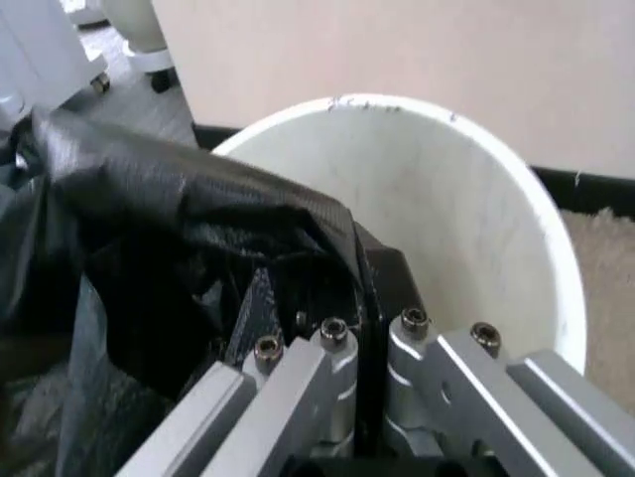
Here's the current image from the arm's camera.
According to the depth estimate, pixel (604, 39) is 38 cm from the camera.
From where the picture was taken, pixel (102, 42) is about 157 cm away.
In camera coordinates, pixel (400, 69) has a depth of 51 cm.
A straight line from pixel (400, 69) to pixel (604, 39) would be 25 cm long.
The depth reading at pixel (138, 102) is 109 cm.
